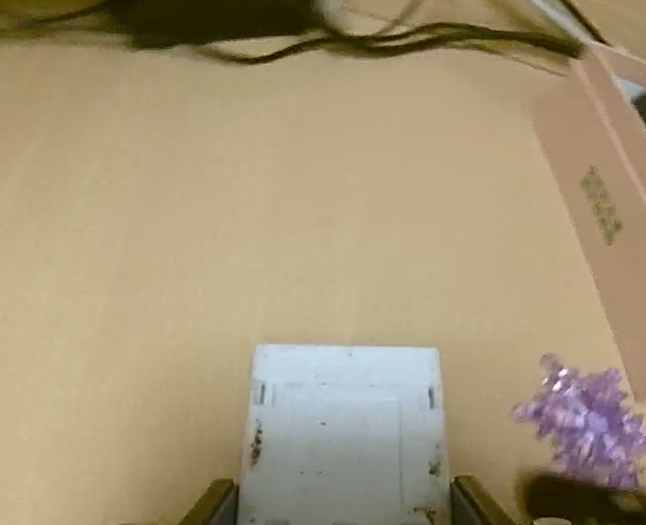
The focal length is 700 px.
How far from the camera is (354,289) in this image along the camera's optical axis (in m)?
0.28

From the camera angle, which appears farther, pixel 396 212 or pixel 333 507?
pixel 396 212

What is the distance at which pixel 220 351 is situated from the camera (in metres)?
0.24

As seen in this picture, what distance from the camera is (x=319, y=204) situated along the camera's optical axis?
0.31m

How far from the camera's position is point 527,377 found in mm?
271

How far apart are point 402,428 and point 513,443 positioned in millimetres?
116

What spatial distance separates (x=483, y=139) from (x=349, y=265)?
0.472 feet

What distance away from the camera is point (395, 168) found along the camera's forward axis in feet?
1.12

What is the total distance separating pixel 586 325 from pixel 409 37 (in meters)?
0.24

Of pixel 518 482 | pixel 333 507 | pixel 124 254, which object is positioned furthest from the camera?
pixel 124 254

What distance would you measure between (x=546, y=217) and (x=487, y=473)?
0.532 feet

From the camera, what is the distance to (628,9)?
0.43m

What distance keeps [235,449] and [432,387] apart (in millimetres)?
86

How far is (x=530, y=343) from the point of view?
0.29 meters

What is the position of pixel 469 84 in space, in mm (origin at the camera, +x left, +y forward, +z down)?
(-90, 425, -112)

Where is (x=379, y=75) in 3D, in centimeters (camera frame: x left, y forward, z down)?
(-3.3, 40.1, -10.9)

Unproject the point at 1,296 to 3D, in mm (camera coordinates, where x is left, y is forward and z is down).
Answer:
(113, 230, 10)

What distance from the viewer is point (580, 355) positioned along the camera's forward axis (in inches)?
11.35

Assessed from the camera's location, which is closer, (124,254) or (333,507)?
(333,507)

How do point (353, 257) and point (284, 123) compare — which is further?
point (284, 123)

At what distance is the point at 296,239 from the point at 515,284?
0.330ft

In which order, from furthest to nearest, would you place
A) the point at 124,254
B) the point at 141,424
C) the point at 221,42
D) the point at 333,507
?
the point at 221,42, the point at 124,254, the point at 141,424, the point at 333,507

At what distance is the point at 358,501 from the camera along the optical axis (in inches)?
5.38
